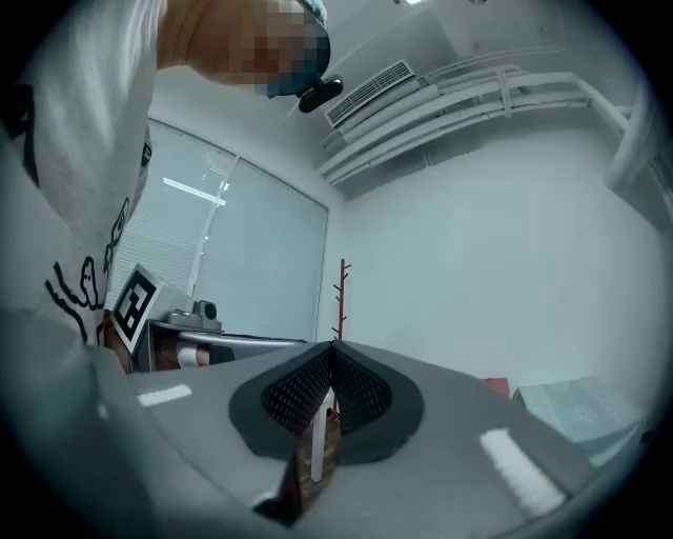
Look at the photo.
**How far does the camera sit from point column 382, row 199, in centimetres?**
168 centimetres

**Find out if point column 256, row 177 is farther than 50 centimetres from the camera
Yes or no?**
yes

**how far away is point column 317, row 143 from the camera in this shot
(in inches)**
70 inches

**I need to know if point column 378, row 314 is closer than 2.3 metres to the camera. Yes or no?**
yes

